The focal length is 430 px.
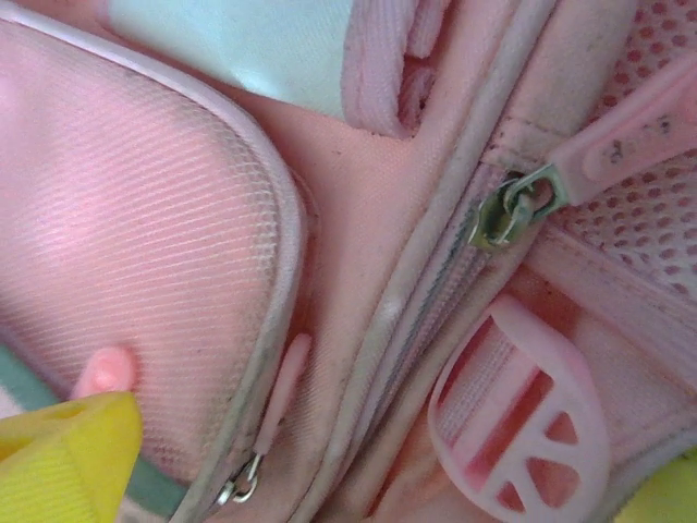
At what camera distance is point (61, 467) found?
7.1 centimetres

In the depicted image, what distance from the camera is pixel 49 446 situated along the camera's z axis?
69mm

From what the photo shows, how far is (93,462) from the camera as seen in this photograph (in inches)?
3.12

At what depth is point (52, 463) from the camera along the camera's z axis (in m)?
0.069

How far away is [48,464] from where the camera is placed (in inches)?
2.67

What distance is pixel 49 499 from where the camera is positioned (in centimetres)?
6.8

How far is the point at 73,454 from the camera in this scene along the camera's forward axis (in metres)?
0.074

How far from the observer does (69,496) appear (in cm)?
7.3
